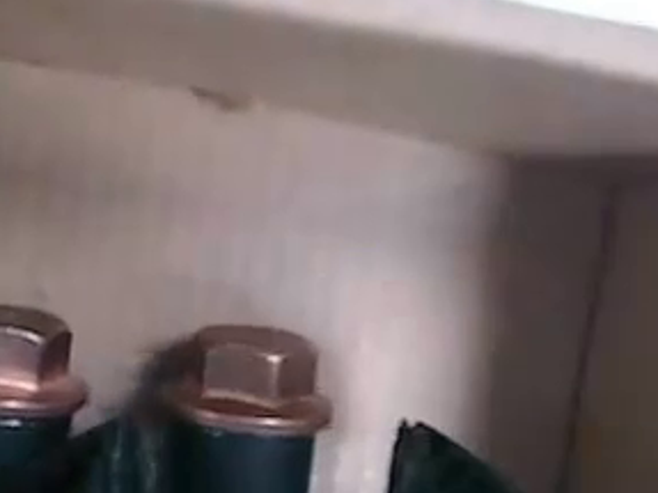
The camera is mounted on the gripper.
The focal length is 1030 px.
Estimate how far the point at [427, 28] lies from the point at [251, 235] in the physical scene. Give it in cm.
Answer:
My estimate is 5.0 centimetres.
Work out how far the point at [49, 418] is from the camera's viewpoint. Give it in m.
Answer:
Close to 0.112 metres.
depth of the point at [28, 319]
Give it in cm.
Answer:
11.4 centimetres from the camera.
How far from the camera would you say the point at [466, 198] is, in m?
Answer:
Around 0.130 metres.
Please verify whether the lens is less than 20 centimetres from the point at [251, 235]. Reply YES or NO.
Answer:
YES
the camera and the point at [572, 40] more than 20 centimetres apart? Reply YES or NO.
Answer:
NO
